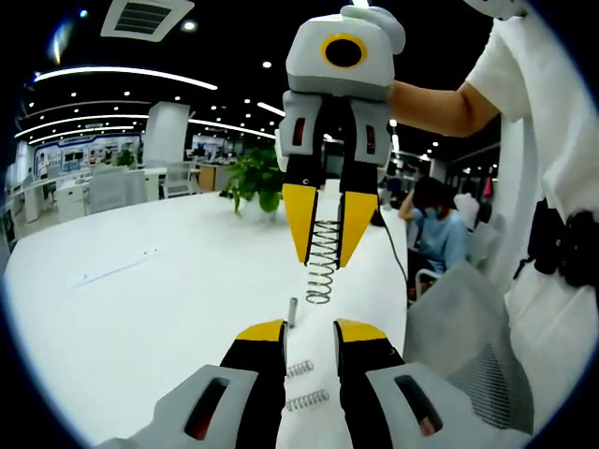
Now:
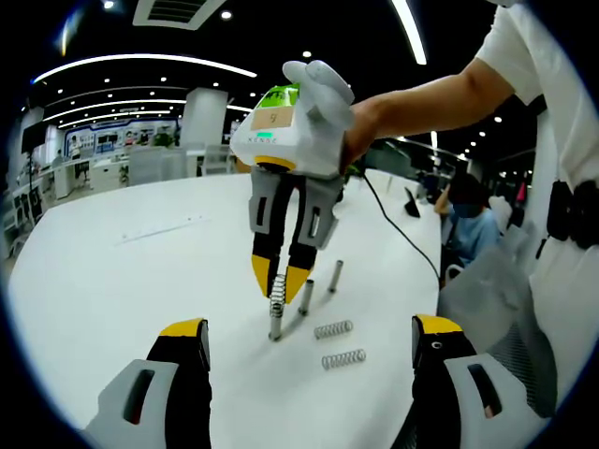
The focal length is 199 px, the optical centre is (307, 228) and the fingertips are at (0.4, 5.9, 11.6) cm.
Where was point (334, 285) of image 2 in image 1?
[292, 323]
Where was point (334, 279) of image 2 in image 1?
[290, 317]
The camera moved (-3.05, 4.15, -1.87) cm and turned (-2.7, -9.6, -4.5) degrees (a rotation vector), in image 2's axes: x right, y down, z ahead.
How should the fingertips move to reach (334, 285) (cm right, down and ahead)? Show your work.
Match in image 1: (292, 323)
Lens distortion: too large to triangulate
Depth ≈ 32.2 cm
Right of the camera ≈ 4.6 cm
Down from the camera ≈ 9.7 cm
Offset = (right, down, depth) - fingertips = (4.6, 9.7, 32.2) - (0.4, 5.9, 11.6) = (4.2, 3.8, 20.6) cm
Is that point where the fingertips would close? no
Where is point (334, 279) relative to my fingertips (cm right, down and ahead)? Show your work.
Match in image 1: (290, 317)
Lens distortion: too large to triangulate
Depth ≈ 31.7 cm
Right of the camera ≈ 4.5 cm
Down from the camera ≈ 8.4 cm
Offset = (right, down, depth) - fingertips = (4.5, 8.4, 31.7) - (0.4, 5.9, 11.6) = (4.1, 2.5, 20.1) cm
Is that point where the fingertips would close? no
